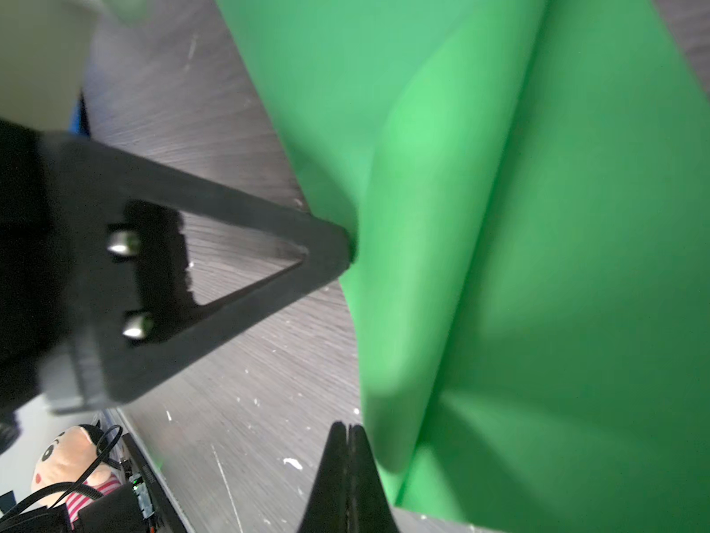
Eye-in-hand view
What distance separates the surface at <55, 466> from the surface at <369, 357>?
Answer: 64 centimeters
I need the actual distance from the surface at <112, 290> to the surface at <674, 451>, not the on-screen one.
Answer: 13 centimeters
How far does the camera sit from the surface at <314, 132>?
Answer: 10 centimeters
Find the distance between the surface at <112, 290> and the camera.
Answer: 8 centimeters
